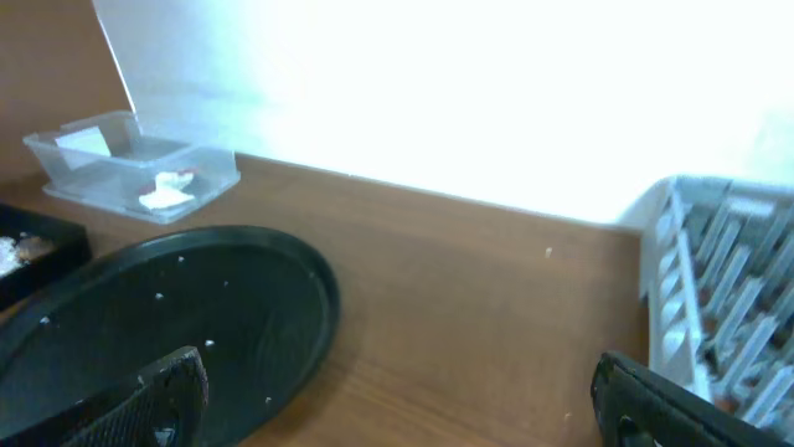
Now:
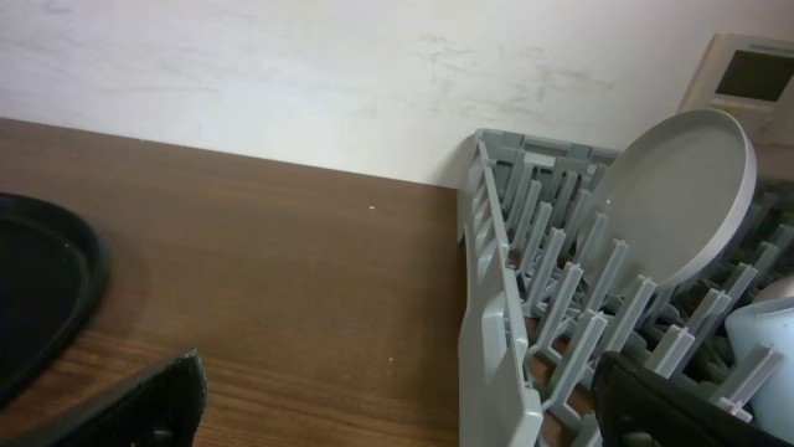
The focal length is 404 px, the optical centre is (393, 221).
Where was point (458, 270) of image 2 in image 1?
[639, 329]
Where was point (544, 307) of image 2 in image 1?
[744, 392]
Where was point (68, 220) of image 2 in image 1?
[312, 255]
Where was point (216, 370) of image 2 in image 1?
[419, 397]
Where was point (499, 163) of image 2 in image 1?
[695, 210]
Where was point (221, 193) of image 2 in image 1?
[413, 230]
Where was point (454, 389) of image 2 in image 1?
out of view
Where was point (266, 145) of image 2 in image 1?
[449, 183]
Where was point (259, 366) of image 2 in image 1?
[453, 401]
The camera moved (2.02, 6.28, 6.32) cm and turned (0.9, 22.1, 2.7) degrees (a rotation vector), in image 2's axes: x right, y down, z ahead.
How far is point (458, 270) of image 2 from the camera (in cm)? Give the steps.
In image 1: (639, 329)
Lens distortion: small
Without the rotation = (639, 329) rotated by (-0.9, -22.1, -2.7) degrees = (463, 314)
Shift in y = 314 - 270 = 44 px
Pixels from centre = 314 - 221 = 93 px
Depth = (focal length * move down - pixels from centre * move ahead) / shift = (404 * 6.28 - 93 * 6.32) / 44 = (2537.12 - 587.76) / 44 = 1949.36 / 44 = 44.3 cm
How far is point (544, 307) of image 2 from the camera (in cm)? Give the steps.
In image 1: (744, 392)
Lens distortion: small
Without the rotation = (744, 392) rotated by (-0.9, -22.1, -2.7) degrees = (538, 353)
Shift in y = 353 - 307 = 46 px
Pixels from centre = 353 - 221 = 132 px
Depth = (focal length * move down - pixels from centre * move ahead) / shift = (404 * 6.28 - 132 * 6.32) / 46 = (2537.12 - 834.24) / 46 = 1702.88 / 46 = 37.0 cm
